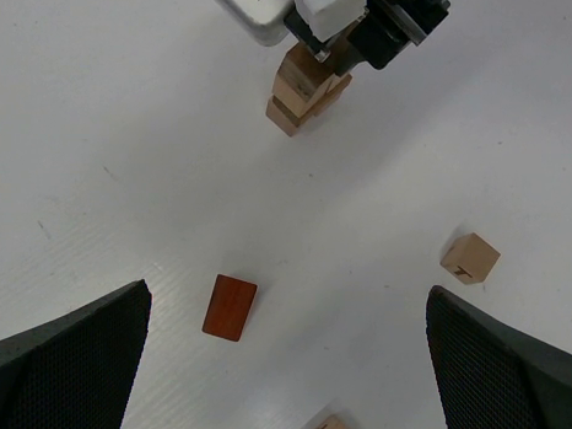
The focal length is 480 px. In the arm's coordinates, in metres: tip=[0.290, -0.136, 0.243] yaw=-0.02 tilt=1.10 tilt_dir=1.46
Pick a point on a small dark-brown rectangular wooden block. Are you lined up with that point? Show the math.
Small dark-brown rectangular wooden block: pixel (233, 294)
Spot straight below the gripper: (249, 320)
Error right in the image ≈ -0.013 m
Error up in the image ≈ 0.017 m
Image right, in the arm's axes = (cos(yaw), sin(yaw)) = (cos(-0.02), sin(-0.02)) = (1.000, -0.020)
Image up, in the arm's axes = (-sin(yaw), cos(yaw)) = (0.020, 1.000)
Move = error right × image right + error up × image up = -0.013 × (1.000, -0.020) + 0.017 × (0.020, 1.000) = (-0.013, 0.017) m
New position = tip + move = (0.290, -0.136) + (-0.013, 0.017) = (0.277, -0.119) m
Length of the move = √((-0.013)² + 0.017²) = 0.021 m
Lined up (within 0.02 m)? 0.021 ≥ 0.02, so no
